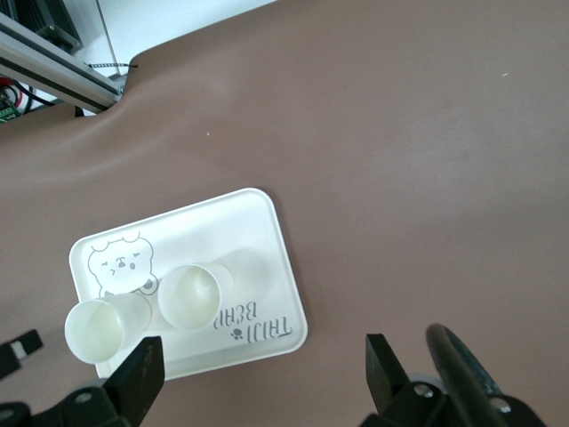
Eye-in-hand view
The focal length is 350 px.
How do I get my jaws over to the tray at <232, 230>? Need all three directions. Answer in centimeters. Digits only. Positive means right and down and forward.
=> (-5.9, -0.3, +30.3)
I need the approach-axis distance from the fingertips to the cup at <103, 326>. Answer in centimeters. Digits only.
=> 24.2
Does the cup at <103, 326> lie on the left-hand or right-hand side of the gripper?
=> left
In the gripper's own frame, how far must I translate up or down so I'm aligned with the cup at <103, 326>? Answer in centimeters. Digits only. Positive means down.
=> +10.4
